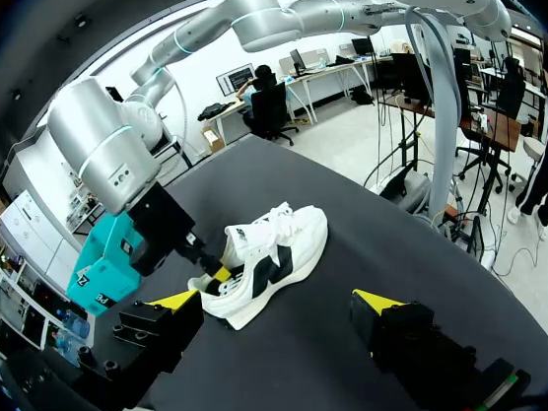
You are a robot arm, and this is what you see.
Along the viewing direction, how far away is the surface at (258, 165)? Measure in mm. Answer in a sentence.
Seen from the camera, the surface at (258, 165) lies at a depth of 786mm.

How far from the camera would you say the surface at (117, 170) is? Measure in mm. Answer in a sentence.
The z-distance from the camera to the surface at (117, 170) is 184mm.

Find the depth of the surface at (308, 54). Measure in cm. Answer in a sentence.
The distance from the camera to the surface at (308, 54) is 297.1cm.

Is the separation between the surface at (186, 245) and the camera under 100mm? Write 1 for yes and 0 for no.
0

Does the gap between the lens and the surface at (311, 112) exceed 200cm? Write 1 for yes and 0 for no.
1

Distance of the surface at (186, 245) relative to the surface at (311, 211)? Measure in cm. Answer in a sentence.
The Euclidean distance from the surface at (311, 211) to the surface at (186, 245) measures 24.5cm.

